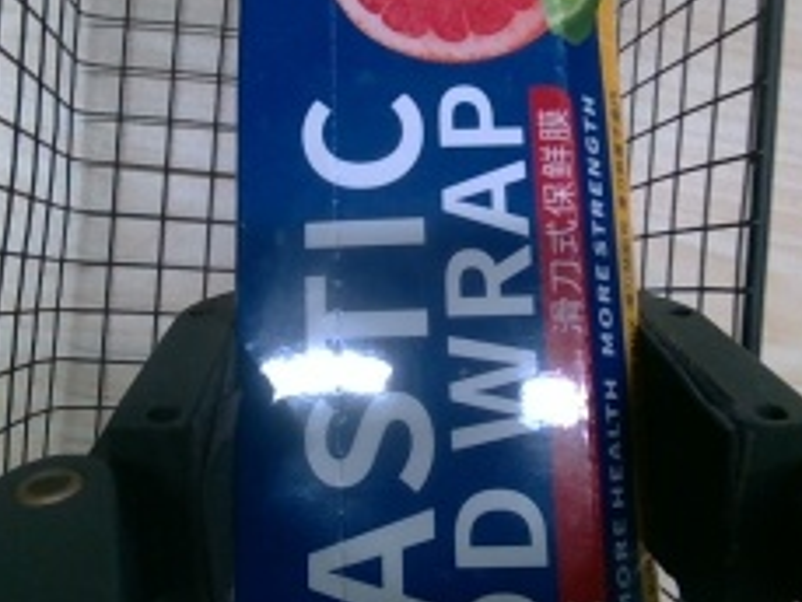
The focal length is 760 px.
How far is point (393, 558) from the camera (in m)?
0.070
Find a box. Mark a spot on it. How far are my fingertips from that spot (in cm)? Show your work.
Where the fingertips would meet: pixel (425, 351), depth ≈ 11.4 cm
Box: pixel (446, 582), depth ≈ 6.9 cm
Ahead = object depth - fingertip depth = 6.9 - 11.4 = -4.5 cm
Right of the fingertips ≈ -0.2 cm
Down from the fingertips ≈ 1.8 cm
Total distance = sqrt(ahead^2 + right^2 + down^2) = sqrt((-4.5)^2 + (-0.2)^2 + 1.8^2) = 4.9 cm
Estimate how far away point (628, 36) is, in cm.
22.0
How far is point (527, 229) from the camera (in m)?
0.074
